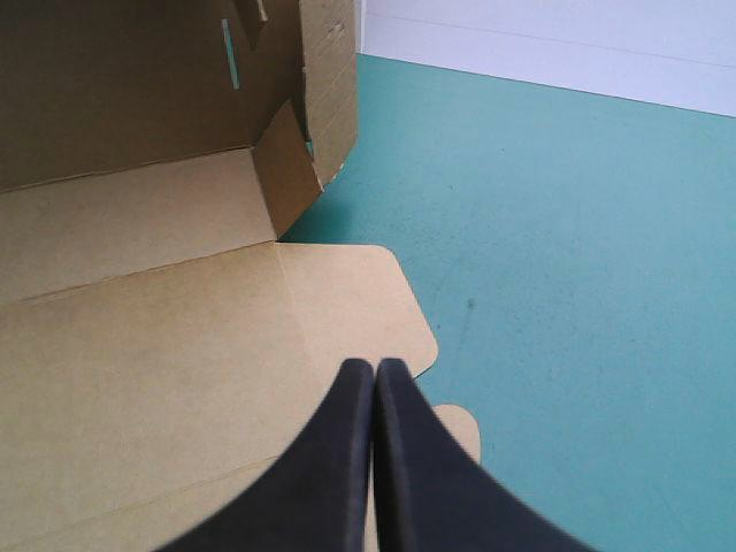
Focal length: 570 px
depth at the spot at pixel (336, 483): 74 mm
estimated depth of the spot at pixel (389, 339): 456 mm
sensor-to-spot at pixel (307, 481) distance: 75 mm
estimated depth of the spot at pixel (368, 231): 533 mm
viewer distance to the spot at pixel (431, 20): 808 mm
